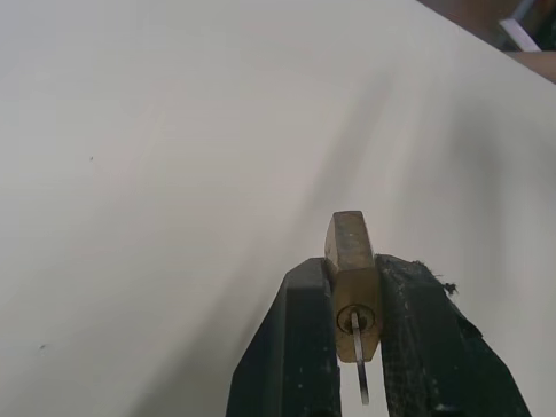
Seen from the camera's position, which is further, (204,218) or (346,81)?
(346,81)

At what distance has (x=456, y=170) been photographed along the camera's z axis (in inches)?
10.85

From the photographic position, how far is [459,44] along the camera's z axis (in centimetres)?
43.0

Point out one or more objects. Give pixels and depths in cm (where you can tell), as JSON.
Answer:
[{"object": "thin silvery key", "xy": [359, 371]}, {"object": "padlock", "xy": [353, 280], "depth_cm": 8.8}]

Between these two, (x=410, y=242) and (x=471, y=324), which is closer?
(x=471, y=324)

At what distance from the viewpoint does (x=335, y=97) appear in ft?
0.925

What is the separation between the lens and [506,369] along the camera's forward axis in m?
0.063

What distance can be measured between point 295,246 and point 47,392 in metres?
0.102

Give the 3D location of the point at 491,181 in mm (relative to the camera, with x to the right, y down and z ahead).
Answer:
(137, -17, 281)

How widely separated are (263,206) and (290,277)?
115 millimetres

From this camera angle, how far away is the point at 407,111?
303mm

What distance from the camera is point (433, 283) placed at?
0.255 feet

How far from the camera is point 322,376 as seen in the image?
0.199 feet

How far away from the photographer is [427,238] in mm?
225

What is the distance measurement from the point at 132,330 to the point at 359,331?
0.272ft

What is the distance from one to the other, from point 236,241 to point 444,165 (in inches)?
6.16

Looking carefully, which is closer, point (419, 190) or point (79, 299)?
point (79, 299)

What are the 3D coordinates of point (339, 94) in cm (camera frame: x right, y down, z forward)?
(3.9, -7.2, 28.6)
